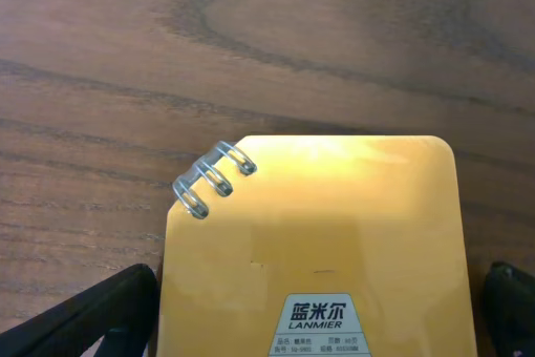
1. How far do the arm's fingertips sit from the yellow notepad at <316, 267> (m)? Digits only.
0.011
